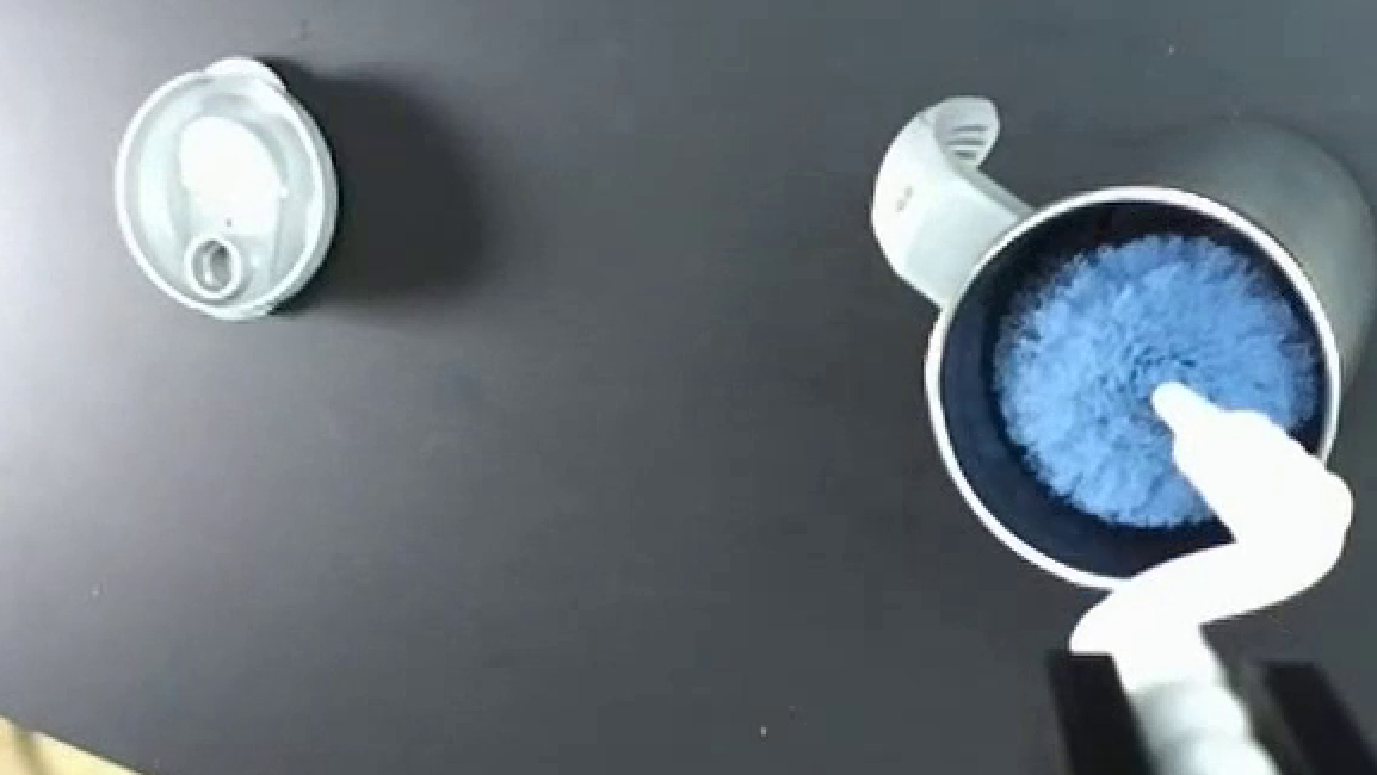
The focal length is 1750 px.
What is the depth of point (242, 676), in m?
0.726
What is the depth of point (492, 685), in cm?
69.6
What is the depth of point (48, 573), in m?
0.739
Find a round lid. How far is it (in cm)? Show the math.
Position in the image: (223, 182)
Edge pixels: (155, 91), (295, 290)
Size in pixels = sqrt((295 - 155)^2 + (290 - 91)^2) = 243 px
Physical size: about 9.0 cm
Depth = focal length * physical size / size in pixels = 1750 * 9.0 / 243 = 64.8 cm
